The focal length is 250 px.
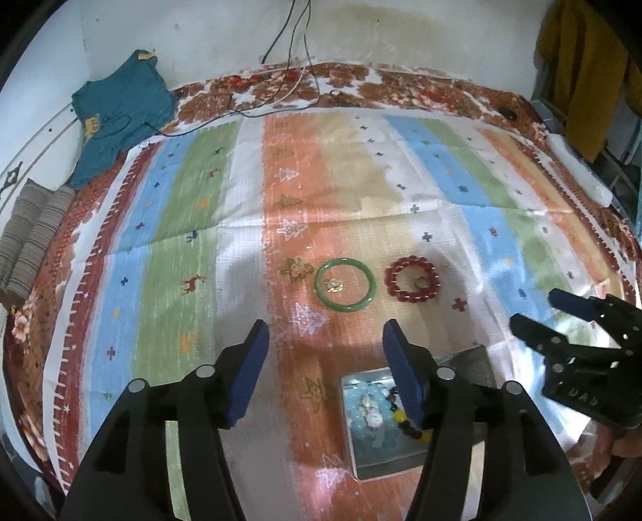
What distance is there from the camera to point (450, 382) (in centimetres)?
6.8

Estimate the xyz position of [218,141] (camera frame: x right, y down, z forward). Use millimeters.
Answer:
(-238, -275, 488)

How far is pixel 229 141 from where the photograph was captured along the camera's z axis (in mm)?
484

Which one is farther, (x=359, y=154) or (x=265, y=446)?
(x=359, y=154)

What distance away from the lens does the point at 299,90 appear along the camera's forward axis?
2.133 feet

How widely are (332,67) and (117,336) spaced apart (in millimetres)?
988

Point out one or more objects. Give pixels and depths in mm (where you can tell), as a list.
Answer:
- green bangle [346,284]
- red bead bracelet [412,279]
- white bar [582,168]
- metal tin [385,425]: 199 mm
- teal garment [120,112]

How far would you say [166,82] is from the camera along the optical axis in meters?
0.655

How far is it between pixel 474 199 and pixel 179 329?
0.524m

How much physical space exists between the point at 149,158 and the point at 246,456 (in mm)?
649

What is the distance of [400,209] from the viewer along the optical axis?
364 mm

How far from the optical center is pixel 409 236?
338mm

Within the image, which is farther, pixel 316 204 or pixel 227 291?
pixel 316 204

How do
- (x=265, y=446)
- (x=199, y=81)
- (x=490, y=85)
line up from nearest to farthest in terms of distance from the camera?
(x=265, y=446) < (x=199, y=81) < (x=490, y=85)

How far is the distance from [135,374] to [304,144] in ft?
1.616

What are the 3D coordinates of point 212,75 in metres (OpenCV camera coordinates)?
(-0.429, -0.727, 0.695)

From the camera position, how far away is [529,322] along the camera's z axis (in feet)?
0.393

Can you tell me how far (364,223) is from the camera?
1.145 feet
